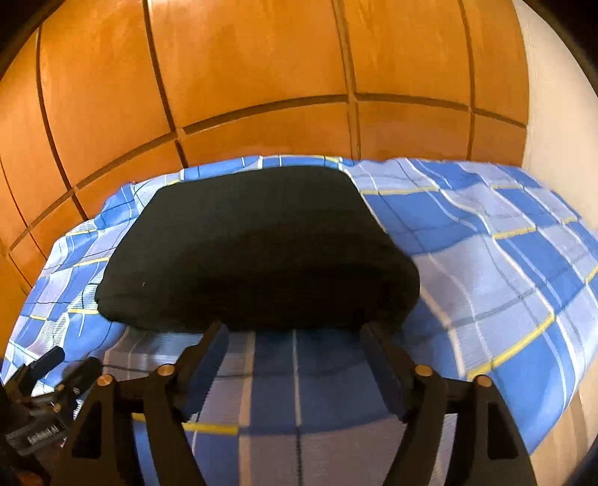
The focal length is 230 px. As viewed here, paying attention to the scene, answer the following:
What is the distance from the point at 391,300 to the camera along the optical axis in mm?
168

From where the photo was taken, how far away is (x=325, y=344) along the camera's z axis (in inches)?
7.07

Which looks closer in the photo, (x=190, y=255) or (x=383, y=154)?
(x=190, y=255)

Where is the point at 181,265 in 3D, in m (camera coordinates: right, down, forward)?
(-0.106, 0.007, 0.191)

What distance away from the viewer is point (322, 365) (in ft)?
0.540

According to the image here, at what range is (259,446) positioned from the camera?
0.118m

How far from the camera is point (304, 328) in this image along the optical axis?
0.191m

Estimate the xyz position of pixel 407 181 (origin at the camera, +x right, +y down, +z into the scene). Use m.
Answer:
(0.212, -0.149, 0.396)

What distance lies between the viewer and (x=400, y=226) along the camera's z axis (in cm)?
29.8

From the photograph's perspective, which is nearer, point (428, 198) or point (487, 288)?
point (487, 288)

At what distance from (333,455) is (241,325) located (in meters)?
0.128

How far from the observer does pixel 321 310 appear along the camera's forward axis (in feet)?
0.579

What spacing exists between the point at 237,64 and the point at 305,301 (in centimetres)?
42.4

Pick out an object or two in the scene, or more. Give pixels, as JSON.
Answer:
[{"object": "pants", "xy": [258, 247]}]

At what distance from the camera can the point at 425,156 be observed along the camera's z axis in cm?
45.4

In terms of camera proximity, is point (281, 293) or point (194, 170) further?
point (194, 170)

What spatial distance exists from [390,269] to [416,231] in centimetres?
15.9

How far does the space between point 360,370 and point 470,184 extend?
443 mm
